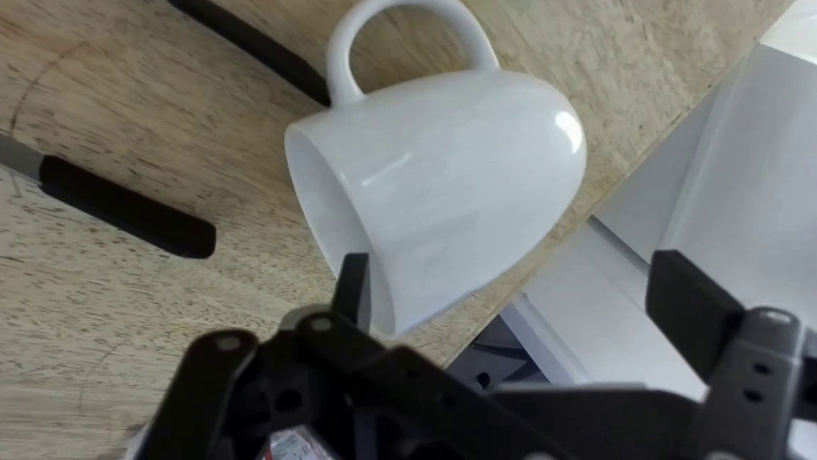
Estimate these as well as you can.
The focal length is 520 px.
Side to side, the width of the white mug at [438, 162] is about 10.9 cm.
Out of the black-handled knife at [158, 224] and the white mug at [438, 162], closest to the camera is the white mug.
